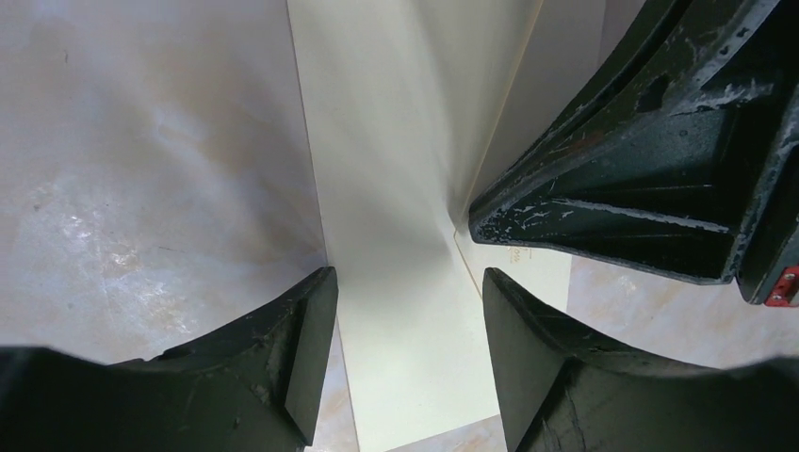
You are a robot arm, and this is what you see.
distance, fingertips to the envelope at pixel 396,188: 0.033 m
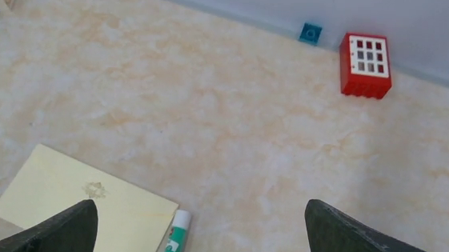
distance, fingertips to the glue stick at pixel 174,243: 0.280 m
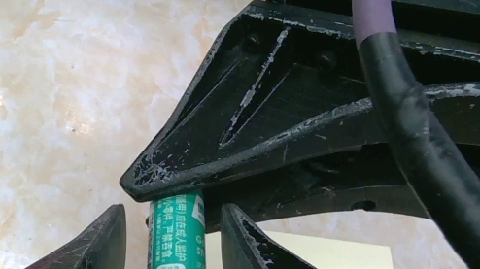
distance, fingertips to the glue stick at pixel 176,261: 0.026 m
